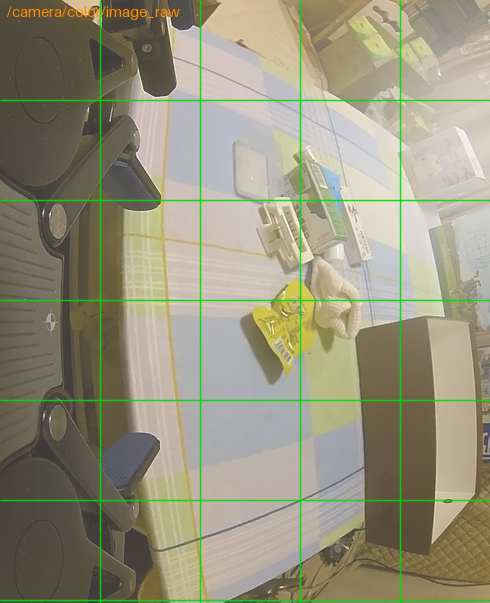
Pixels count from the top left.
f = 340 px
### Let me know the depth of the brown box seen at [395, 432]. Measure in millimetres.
approx. 412 mm

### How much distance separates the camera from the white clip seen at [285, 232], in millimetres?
approx. 394 mm

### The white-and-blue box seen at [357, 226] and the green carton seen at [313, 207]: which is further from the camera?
the white-and-blue box

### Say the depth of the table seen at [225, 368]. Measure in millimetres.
approx. 340 mm

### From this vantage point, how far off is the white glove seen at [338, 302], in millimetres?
approx. 401 mm

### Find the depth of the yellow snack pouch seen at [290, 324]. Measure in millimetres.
approx. 379 mm

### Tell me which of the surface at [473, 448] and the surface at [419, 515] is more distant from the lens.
the surface at [473, 448]

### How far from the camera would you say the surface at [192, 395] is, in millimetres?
approx. 310 mm

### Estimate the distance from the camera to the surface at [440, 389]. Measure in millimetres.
approx. 581 mm

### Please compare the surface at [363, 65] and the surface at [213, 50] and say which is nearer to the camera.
the surface at [213, 50]

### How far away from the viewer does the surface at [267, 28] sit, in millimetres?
approx. 1099 mm

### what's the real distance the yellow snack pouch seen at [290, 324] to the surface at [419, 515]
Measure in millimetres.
approx. 321 mm

